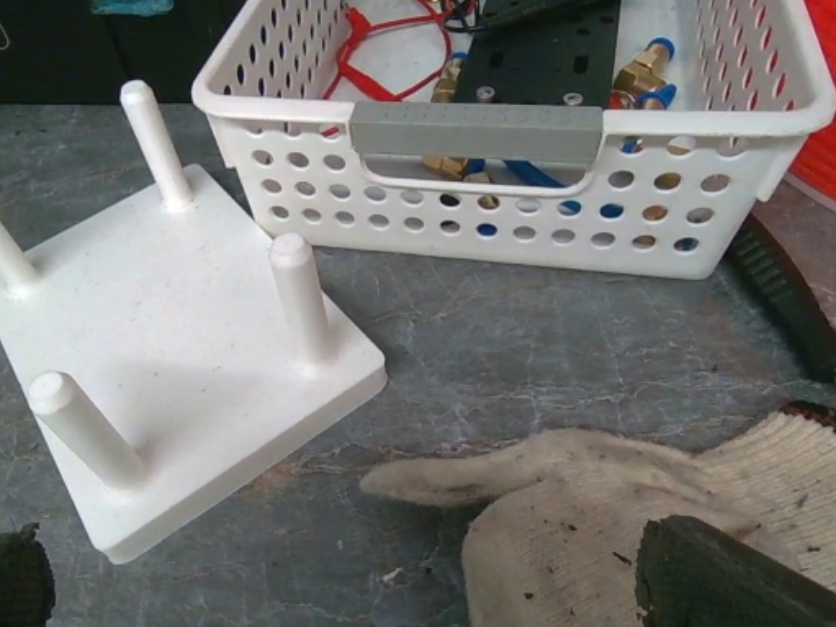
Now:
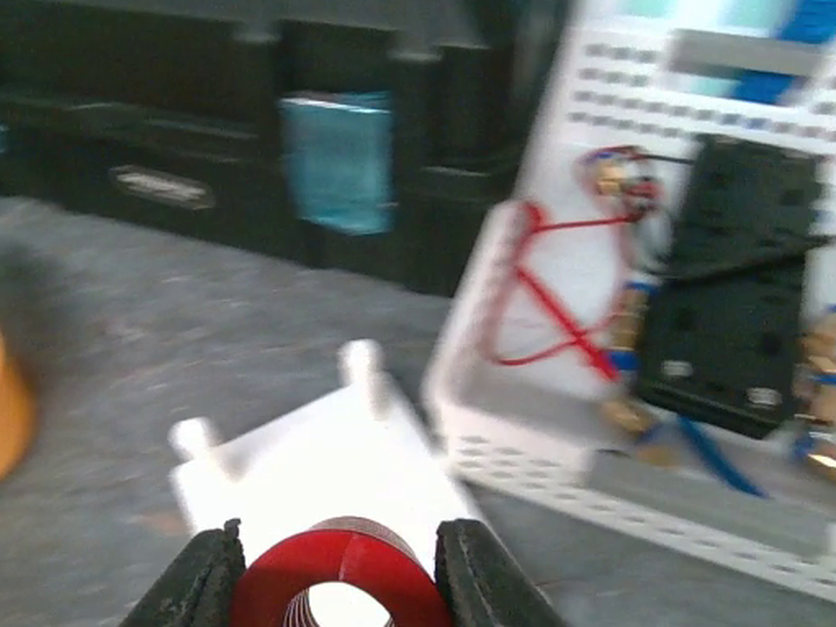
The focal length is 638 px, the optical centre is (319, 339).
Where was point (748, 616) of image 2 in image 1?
[582, 309]
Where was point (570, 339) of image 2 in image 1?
hidden
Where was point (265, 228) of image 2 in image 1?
[73, 59]
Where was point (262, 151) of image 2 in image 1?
out of view
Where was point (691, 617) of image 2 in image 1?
[524, 320]
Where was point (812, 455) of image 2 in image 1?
hidden
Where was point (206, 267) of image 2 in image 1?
[28, 124]
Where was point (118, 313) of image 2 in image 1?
out of view
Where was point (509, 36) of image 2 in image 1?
out of view
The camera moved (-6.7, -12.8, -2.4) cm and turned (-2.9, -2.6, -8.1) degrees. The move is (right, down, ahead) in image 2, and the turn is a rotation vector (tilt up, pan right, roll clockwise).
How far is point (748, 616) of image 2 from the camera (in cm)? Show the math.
Match in image 1: (582, 309)
Lens distortion: small
Without the rotation = (582, 309) rotated by (2.9, 2.6, 8.1) degrees = (621, 316)
Shift in y = 316 - 616 = -300 px
Pixels from centre = 316 - 339 = -23 px
Depth = (focal length * move down - pixels from centre * move ahead) / shift = (638 * (-12.8) - (-23) * (-2.4)) / (-300) = (-8166.4 - 55.2) / (-300) = -8221.6 / (-300) = 27.4 cm
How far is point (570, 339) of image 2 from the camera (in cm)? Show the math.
Match in image 1: hidden, so can't triangulate
Estimated depth: about 35.2 cm
